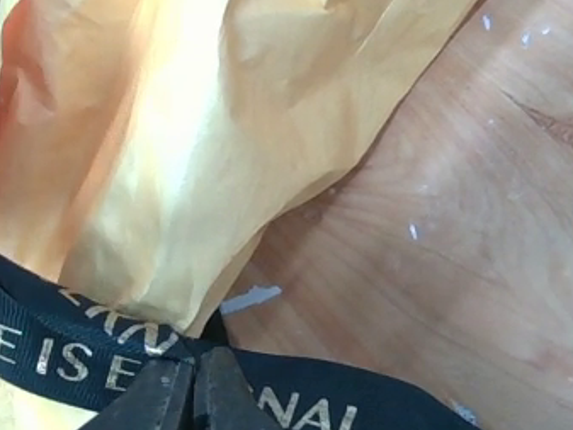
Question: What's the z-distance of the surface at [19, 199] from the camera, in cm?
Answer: 18.1 cm

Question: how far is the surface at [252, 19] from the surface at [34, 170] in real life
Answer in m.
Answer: 0.072 m

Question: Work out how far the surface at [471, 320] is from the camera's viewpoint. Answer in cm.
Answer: 17.7 cm

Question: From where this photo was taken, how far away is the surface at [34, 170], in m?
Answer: 0.181 m

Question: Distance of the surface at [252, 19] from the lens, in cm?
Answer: 14.4 cm

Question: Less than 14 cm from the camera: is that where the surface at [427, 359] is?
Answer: no

